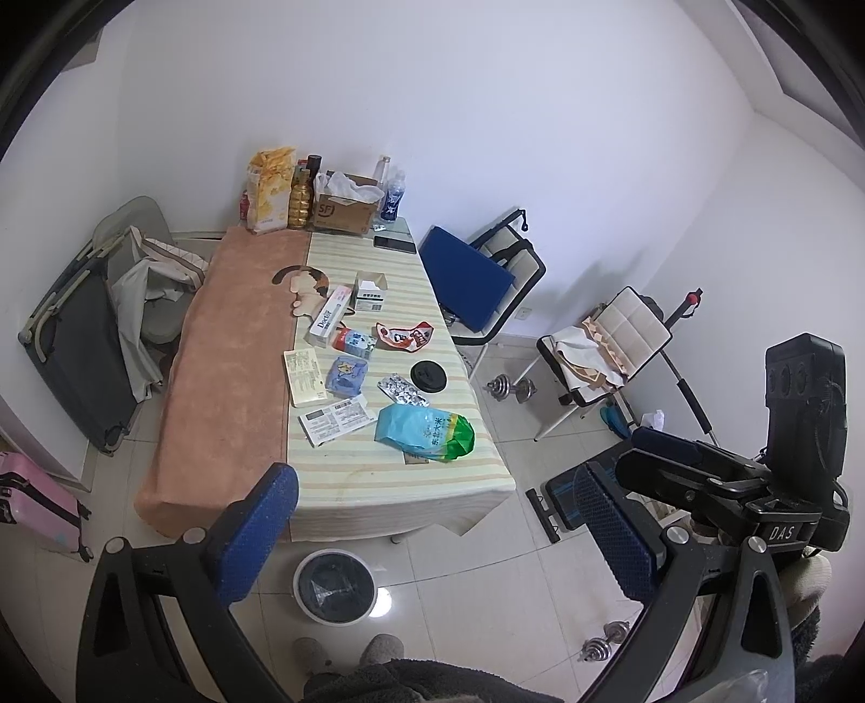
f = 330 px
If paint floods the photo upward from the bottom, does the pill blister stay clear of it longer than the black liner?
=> yes
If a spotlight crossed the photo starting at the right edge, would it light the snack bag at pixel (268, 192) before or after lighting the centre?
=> after
